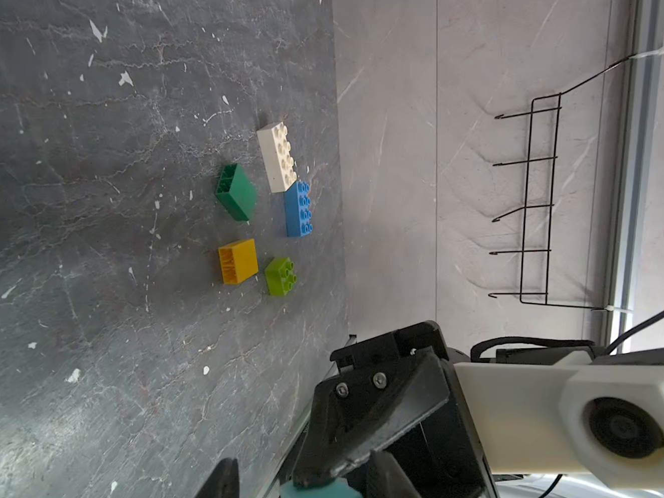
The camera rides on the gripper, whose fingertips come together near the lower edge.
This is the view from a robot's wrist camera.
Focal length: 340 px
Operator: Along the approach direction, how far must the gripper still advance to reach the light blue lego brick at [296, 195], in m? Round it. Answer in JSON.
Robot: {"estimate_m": 0.36}
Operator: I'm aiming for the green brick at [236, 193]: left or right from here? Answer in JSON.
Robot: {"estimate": "left"}
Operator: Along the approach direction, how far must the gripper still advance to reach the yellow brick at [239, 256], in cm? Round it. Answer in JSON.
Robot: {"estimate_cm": 22}
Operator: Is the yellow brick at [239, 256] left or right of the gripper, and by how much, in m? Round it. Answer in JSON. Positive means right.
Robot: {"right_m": -0.06}
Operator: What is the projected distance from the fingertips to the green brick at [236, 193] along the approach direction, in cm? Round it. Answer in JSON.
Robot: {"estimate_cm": 24}
